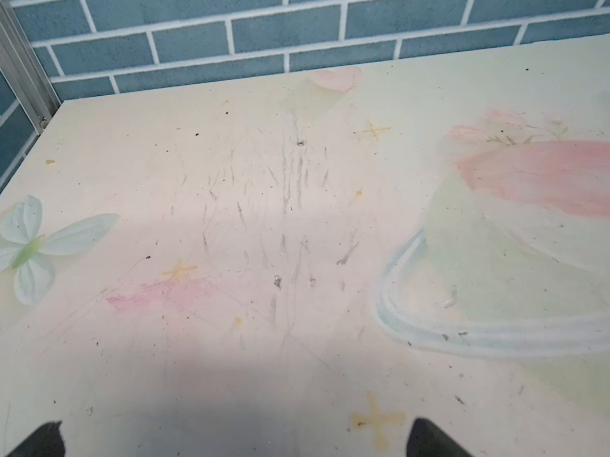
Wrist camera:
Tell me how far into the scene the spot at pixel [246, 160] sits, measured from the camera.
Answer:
Maybe 0.289m.
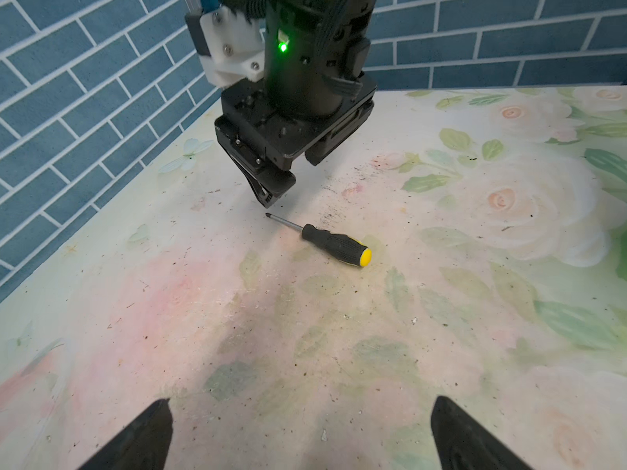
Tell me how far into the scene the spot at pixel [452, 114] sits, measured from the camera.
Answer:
Maybe 0.389m.
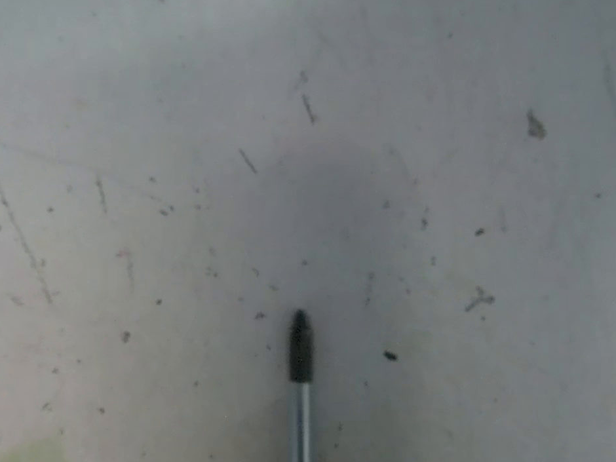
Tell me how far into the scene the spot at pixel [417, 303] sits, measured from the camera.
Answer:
Maybe 0.090m.
